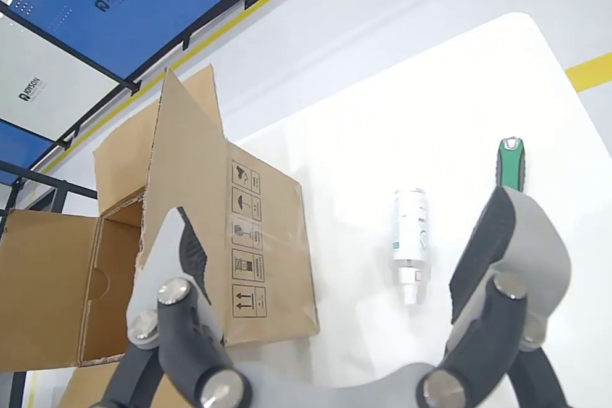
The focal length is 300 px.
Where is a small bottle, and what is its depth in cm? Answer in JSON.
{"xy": [409, 248], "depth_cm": 33.6}
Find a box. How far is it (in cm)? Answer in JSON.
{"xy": [64, 268], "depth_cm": 42.6}
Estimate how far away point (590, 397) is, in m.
0.245
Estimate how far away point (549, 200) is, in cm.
31.4
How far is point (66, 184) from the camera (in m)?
0.829
